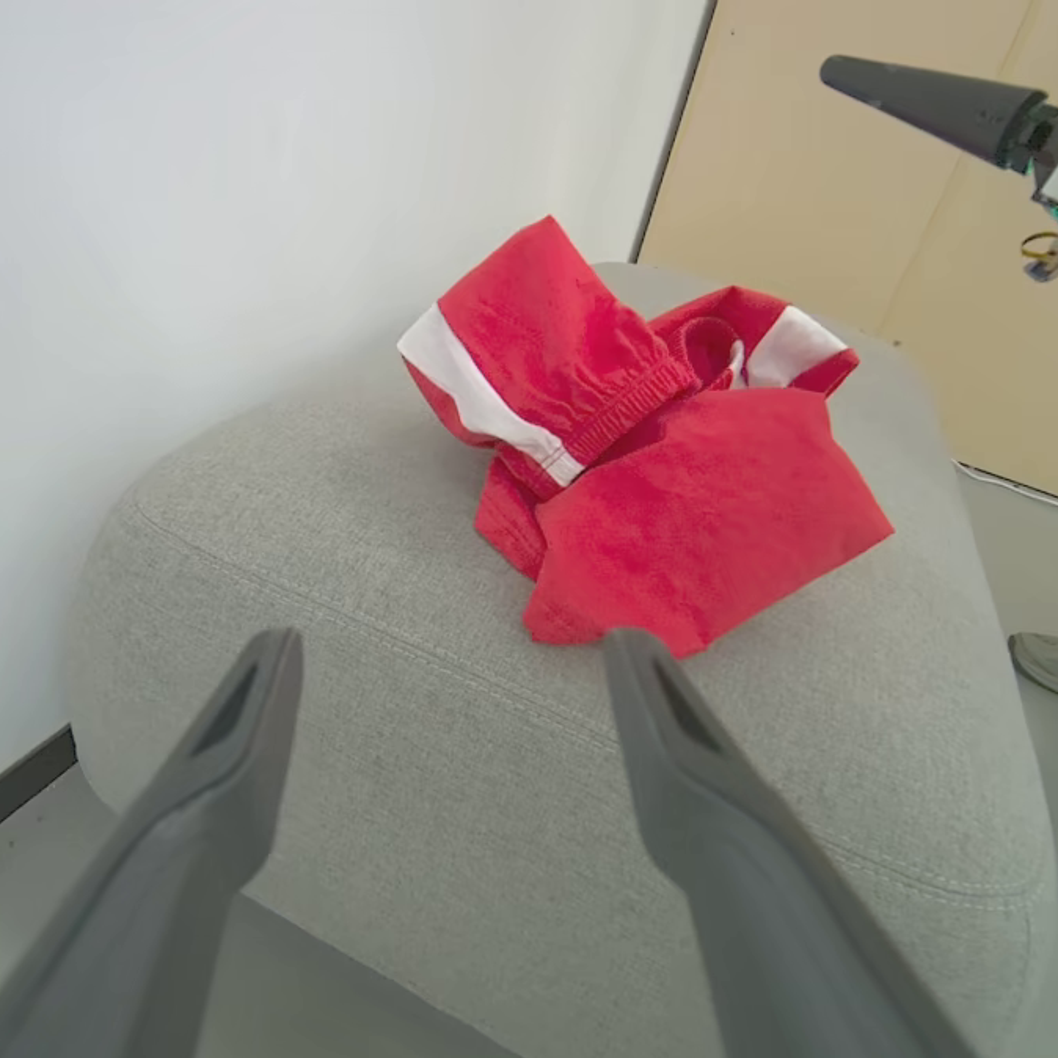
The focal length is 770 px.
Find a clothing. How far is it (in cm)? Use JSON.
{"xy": [675, 504], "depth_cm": 35.0}
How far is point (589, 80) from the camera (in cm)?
108.3
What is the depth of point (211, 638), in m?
0.396
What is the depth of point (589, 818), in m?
0.342
